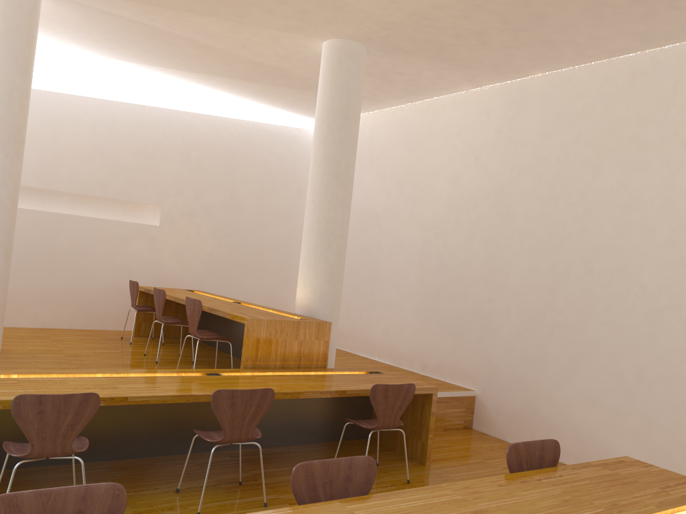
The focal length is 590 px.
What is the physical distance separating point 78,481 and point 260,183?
18.2ft

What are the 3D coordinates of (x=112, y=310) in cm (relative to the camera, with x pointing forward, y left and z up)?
(748, 290, -67)

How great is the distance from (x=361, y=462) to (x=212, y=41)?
16.2 ft

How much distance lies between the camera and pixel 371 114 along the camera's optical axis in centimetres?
790

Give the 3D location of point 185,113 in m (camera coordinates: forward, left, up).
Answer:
(7.89, 2.10, 1.91)

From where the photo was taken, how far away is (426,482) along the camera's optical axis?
4166 millimetres

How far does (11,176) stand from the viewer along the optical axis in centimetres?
519

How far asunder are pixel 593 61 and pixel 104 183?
5.64 m

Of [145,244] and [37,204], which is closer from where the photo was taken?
[37,204]

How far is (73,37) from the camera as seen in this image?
20.9 ft

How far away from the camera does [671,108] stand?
4.54 metres

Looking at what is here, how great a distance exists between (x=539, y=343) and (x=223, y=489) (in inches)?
121

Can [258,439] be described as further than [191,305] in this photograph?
No

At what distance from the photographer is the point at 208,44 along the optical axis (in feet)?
20.1

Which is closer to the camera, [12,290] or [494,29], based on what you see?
[494,29]

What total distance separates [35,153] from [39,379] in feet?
14.3

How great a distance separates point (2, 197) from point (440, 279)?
4.29 m

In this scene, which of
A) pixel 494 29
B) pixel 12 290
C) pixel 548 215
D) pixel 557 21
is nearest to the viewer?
pixel 557 21

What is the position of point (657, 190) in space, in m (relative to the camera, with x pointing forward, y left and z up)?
(4.57, -2.42, 0.51)

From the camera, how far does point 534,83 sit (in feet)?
18.6

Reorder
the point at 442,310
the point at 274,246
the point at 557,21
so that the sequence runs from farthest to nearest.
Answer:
1. the point at 274,246
2. the point at 442,310
3. the point at 557,21

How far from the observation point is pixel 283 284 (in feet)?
28.8

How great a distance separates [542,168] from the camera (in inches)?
216
